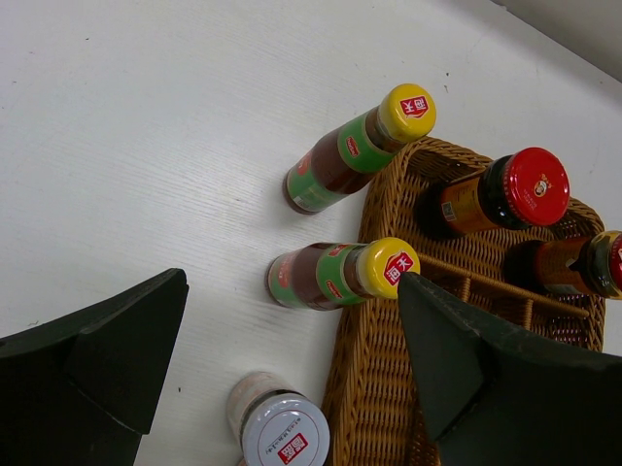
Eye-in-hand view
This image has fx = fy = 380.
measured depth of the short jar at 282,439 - 26 centimetres
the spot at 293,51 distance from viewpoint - 41 centimetres
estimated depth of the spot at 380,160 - 26 centimetres
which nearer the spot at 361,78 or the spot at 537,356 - the spot at 537,356
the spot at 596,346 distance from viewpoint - 42 centimetres
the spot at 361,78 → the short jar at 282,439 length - 38 centimetres
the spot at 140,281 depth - 33 centimetres
